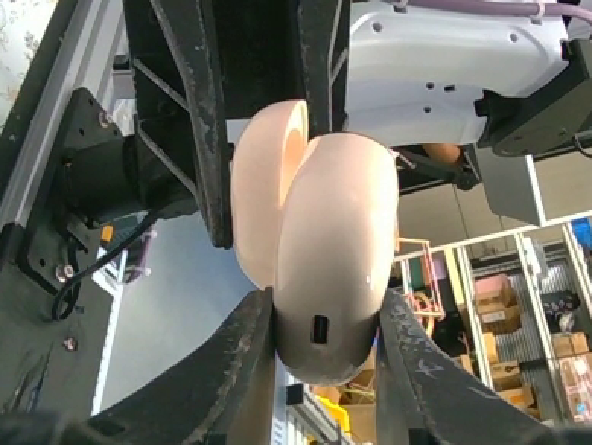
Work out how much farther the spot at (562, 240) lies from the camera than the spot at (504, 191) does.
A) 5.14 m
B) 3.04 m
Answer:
B
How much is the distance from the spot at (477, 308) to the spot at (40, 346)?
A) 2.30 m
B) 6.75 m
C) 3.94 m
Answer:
C
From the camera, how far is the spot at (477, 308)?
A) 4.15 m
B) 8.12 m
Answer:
A
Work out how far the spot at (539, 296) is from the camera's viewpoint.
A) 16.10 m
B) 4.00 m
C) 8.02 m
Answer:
B
